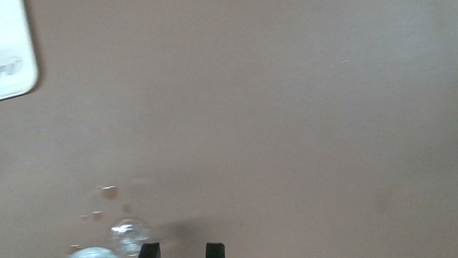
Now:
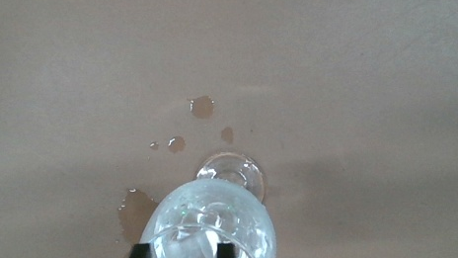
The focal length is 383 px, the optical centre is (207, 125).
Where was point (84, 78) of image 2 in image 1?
[39, 178]
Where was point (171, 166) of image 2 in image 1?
[95, 229]
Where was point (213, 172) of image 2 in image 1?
[120, 232]
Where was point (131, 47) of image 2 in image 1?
[66, 158]
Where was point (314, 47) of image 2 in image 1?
[172, 154]
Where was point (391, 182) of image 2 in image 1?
[226, 232]
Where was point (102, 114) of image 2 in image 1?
[51, 199]
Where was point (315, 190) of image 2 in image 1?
[182, 239]
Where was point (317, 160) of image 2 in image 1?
[181, 221]
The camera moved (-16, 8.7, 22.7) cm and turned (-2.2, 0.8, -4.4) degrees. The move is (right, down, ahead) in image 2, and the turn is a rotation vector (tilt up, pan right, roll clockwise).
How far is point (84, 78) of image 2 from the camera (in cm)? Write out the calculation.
In image 1: (39, 178)
Lens distortion: small
With the camera's turn undone = (39, 178) rotated by (2.2, -0.8, 4.4) degrees = (30, 150)
Disparity in y = 150 - 78 = 72 px
Pixels from centre = 150 - 125 = 25 px
Depth = (focal length · move down - pixels from centre · move ahead) / disparity = (383 · 8.7 - 25 · 22.7) / 72 = (3332.1 - 567.5) / 72 = 2764.6 / 72 = 38.4 cm
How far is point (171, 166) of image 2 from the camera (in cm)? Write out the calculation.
In image 1: (95, 229)
Lens distortion: small
With the camera's turn undone = (95, 229) rotated by (2.2, -0.8, 4.4) degrees = (83, 205)
Disparity in x = 83 - 171 = -88 px
Pixels from centre = 83 - 207 = -124 px
Depth = (focal length · move right - pixels from centre · move ahead) / disparity = (383 · (-16) - (-124) · 22.7) / (-88) = (-6128 - (-2814.8)) / (-88) = -3313.2 / (-88) = 37.6 cm
